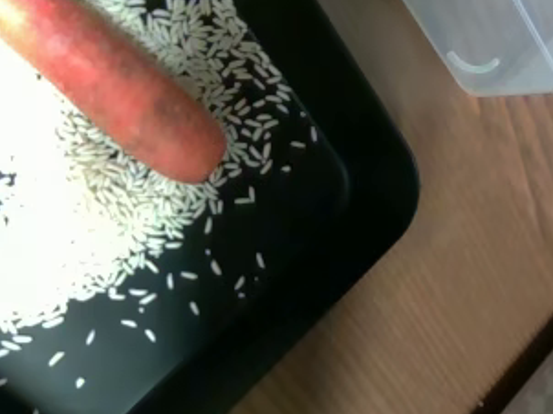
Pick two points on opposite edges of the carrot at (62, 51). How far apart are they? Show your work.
Real span ≈ 2.6 cm
Edge pixels: (43, 74), (96, 14)
Span in the image = √((96 - 43)² + (74 - 14)²) = 80 px
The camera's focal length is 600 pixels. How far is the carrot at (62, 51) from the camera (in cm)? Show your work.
Distance from the camera = focal length · real span / span in the image = 600 · 2.6 / 80 = 19.5 cm
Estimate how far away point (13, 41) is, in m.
0.181
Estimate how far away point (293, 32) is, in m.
0.220
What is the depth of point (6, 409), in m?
0.215
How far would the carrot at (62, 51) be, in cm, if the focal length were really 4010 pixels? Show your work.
Distance from the camera = focal length · real span / span in the image = 4010 · 2.6 / 80 = 130.3 cm
